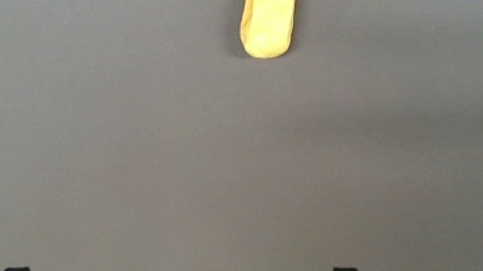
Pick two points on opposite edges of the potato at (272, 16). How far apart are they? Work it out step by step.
Actual size: about 5.6 cm
Edge pixels: (242, 13), (293, 19)
Size in pixels = sqrt((293 - 242)^2 + (19 - 13)^2) = 51 px
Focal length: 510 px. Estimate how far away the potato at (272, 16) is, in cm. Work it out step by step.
Depth = focal length * actual size / size in pixels = 510 * 5.6 / 51 = 56.0 cm
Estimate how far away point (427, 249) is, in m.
0.657
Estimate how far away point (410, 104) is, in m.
0.609
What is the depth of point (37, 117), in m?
0.640
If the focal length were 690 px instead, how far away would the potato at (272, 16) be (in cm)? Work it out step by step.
Depth = focal length * actual size / size in pixels = 690 * 5.6 / 51 = 75.8 cm
